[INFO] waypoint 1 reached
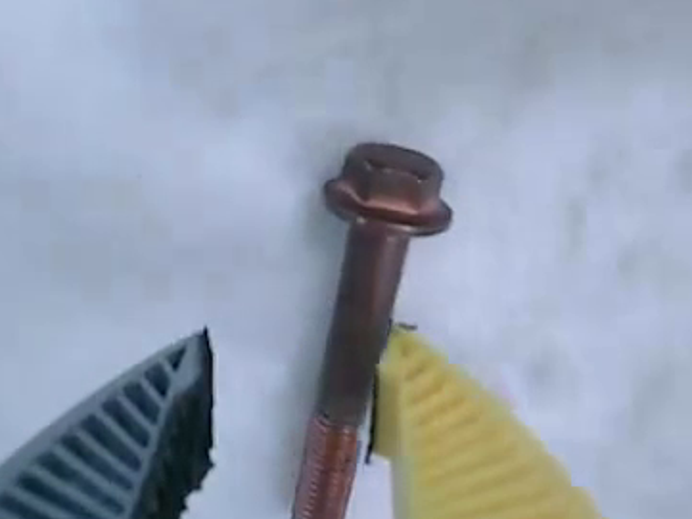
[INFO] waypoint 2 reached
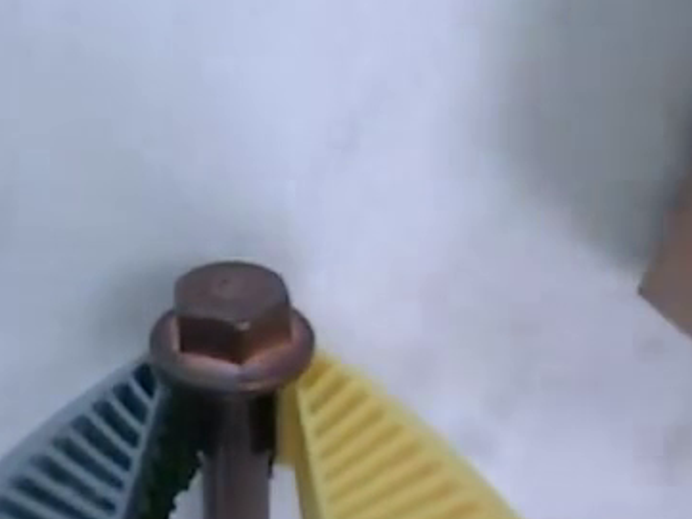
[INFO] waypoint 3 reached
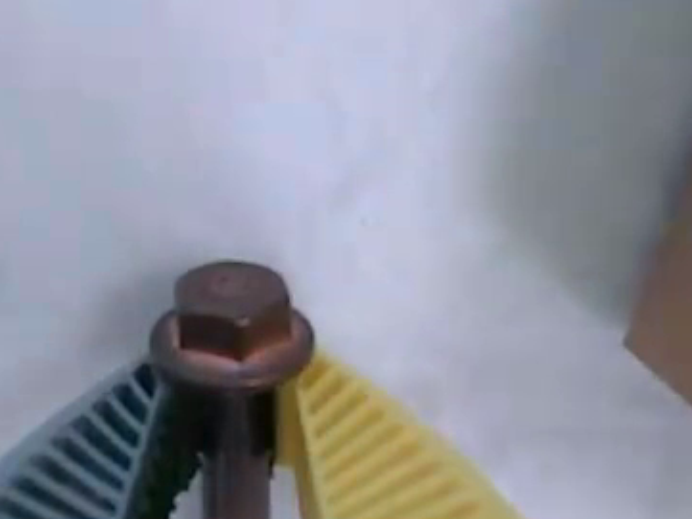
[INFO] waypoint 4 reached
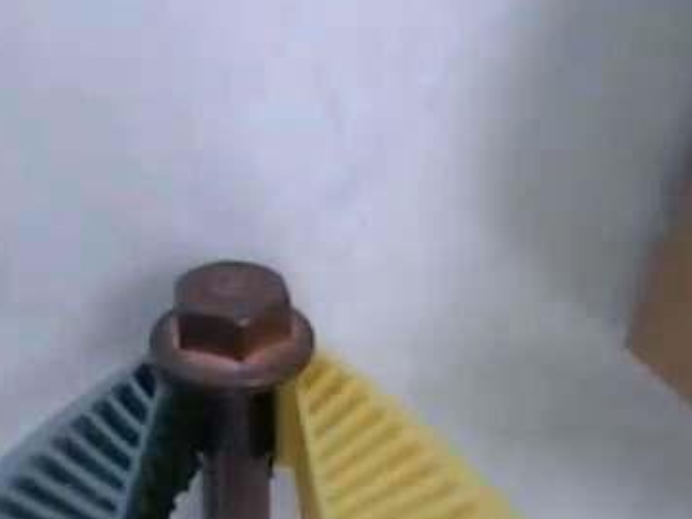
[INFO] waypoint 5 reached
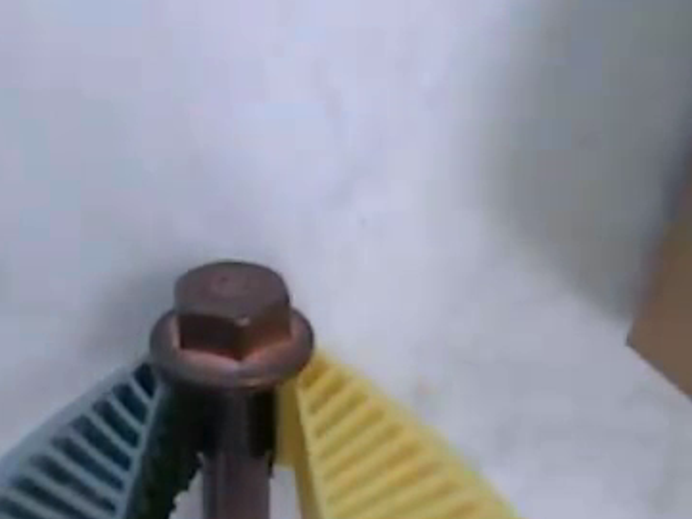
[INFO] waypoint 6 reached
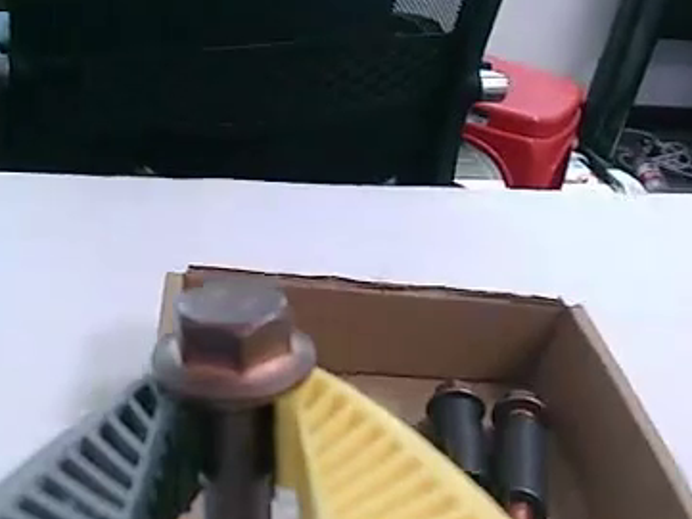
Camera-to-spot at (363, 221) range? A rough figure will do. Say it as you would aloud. Forty-seven centimetres
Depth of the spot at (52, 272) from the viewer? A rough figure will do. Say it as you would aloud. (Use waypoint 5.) Thirteen centimetres
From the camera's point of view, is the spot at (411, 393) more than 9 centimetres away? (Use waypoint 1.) Yes
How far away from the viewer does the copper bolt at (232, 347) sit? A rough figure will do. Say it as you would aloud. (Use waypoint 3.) Eleven centimetres
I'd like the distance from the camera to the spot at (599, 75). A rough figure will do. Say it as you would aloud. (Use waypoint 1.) Fifteen centimetres
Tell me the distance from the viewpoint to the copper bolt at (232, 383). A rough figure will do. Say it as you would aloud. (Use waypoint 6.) Twelve centimetres
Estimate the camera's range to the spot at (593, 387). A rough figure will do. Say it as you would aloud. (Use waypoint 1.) Sixteen centimetres
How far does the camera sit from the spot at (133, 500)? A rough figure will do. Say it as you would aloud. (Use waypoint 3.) Nine centimetres
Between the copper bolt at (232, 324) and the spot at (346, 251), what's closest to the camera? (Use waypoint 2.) The copper bolt at (232, 324)
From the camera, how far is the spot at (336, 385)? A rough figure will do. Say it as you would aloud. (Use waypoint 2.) Twelve centimetres
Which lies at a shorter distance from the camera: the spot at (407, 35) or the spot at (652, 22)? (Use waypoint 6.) The spot at (407, 35)
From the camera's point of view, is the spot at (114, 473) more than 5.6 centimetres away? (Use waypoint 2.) Yes
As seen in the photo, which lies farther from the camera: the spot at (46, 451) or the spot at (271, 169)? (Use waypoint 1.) The spot at (271, 169)
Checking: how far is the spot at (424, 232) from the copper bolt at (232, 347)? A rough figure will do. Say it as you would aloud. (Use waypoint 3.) Four centimetres
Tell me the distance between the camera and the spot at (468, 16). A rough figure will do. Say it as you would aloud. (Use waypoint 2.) Twelve centimetres
